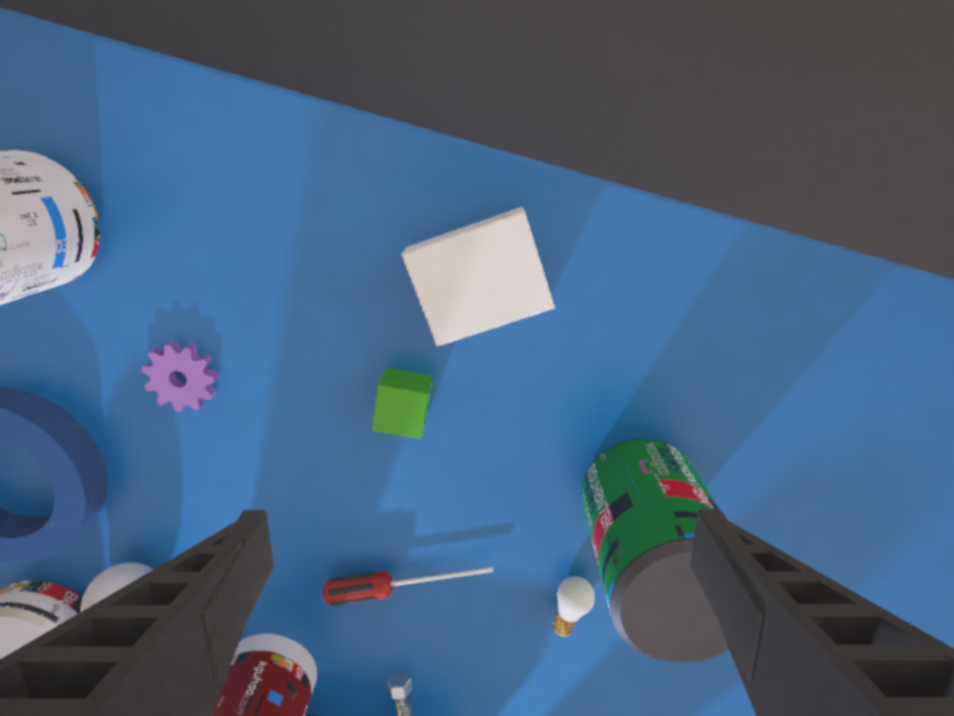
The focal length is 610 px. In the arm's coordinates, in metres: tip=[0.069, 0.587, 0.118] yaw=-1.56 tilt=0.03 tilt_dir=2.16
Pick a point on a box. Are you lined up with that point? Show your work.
Box: pixel (478, 277)
Where the gripper would land: (487, 297)
Offset right in the image: about -0.005 m
Offset up in the image: about 0.011 m
Image right, in the arm's axes = (cos(yaw), sin(yaw)) = (cos(-1.56), sin(-1.56)) = (0.011, -1.000)
Image up, in the arm's axes = (-sin(yaw), cos(yaw)) = (1.000, 0.011)
Move = offset right * image right + offset up * image up = -0.005 * (0.011, -1.000) + 0.011 * (1.000, 0.011) = (0.011, 0.005) m
Target = tip + move = (0.069, 0.587) + (0.011, 0.005) = (0.080, 0.592) m
Length of the move = sqrt(0.011^2 + 0.005^2) = 0.012 m
Lined up (within 0.02 m)? 0.012 < 0.02, so yes
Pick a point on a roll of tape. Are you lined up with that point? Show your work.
Roll of tape: pixel (66, 472)
Where the gripper would land: (487, 297)
Offset right in the image: about -0.258 m
Offset up in the image: about -0.110 m
Image right, in the arm's axes = (cos(yaw), sin(yaw)) = (cos(-1.56), sin(-1.56)) = (0.011, -1.000)
Image up, in the arm's axes = (-sin(yaw), cos(yaw)) = (1.000, 0.011)
Move = offset right * image right + offset up * image up = -0.258 * (0.011, -1.000) + (-0.110) * (1.000, 0.011) = (-0.113, 0.257) m
Target = tip + move = (0.069, 0.587) + (-0.113, 0.257) = (-0.044, 0.844) m
Length of the move = sqrt((-0.113)^2 + 0.257^2) = 0.281 m
Lined up (within 0.02 m)? 0.281 >= 0.02, so no
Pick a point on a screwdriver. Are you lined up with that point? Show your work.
Screwdriver: pixel (375, 585)
Where the gripper would land: (487, 297)
Offset right in the image: about -0.075 m
Offset up in the image: about -0.199 m
Image right, in the arm's axes = (cos(yaw), sin(yaw)) = (cos(-1.56), sin(-1.56)) = (0.011, -1.000)
Image up, in the arm's axes = (-sin(yaw), cos(yaw)) = (1.000, 0.011)
Move = offset right * image right + offset up * image up = -0.075 * (0.011, -1.000) + (-0.199) * (1.000, 0.011) = (-0.200, 0.073) m
Target = tip + move = (0.069, 0.587) + (-0.200, 0.073) = (-0.131, 0.660) m
Length of the move = sqrt((-0.200)^2 + 0.073^2) = 0.213 m
Lined up (within 0.02 m)? 0.213 >= 0.02, so no
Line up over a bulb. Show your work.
Bulb: pixel (573, 603)
Where the gripper would land: (487, 297)
Offset right in the image: about 0.056 m
Offset up in the image: about -0.206 m
Image right, in the arm's axes = (cos(yaw), sin(yaw)) = (cos(-1.56), sin(-1.56)) = (0.011, -1.000)
Image up, in the arm's axes = (-sin(yaw), cos(yaw)) = (1.000, 0.011)
Move = offset right * image right + offset up * image up = 0.056 * (0.011, -1.000) + (-0.206) * (1.000, 0.011) = (-0.205, -0.058) m
Target = tip + move = (0.069, 0.587) + (-0.205, -0.058) = (-0.136, 0.529) m
Length of the move = sqrt((-0.205)^2 + (-0.058)^2) = 0.213 m
Lined up already (within 0.02 m)? 0.213 >= 0.02, so no
